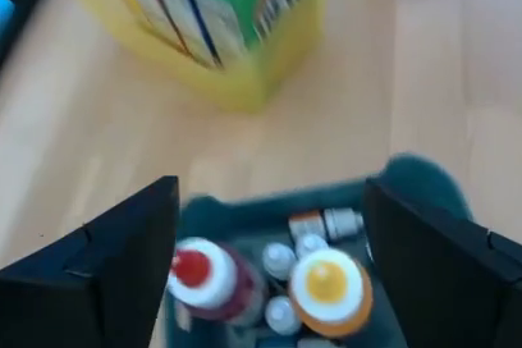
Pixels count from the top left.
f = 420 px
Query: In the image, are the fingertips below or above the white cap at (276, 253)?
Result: In the image, the fingertips are above the white cap at (276, 253).
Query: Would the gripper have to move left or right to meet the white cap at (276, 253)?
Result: Confirmed: right.
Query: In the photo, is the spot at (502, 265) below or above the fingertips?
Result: In the photo, the spot at (502, 265) is below the fingertips.
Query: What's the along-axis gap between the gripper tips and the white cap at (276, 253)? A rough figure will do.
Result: 0.09 m.
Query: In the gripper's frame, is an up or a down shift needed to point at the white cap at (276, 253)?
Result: The gripper should go down.
